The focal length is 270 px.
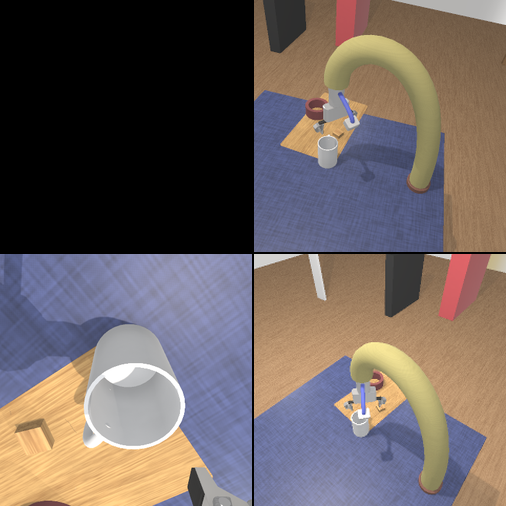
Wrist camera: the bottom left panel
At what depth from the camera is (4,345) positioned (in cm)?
27.9

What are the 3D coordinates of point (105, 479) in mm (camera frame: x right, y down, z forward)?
(-28, 135, 364)

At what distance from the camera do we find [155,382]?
277mm

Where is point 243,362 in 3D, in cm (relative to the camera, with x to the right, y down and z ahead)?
(12.3, -1.8, 29.6)

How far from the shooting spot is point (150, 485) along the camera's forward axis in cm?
37.0

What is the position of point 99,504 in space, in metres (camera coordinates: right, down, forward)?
(-0.038, 0.178, 0.385)

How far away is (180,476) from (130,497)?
7.7cm

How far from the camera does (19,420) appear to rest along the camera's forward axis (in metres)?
0.319

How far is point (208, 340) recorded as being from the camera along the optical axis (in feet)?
0.934

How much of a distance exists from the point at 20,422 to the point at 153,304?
20.5cm

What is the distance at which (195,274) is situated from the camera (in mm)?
256

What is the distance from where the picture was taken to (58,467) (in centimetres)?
35.3

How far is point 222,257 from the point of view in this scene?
251 millimetres

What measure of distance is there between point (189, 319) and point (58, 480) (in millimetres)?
266

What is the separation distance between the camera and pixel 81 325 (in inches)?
10.73
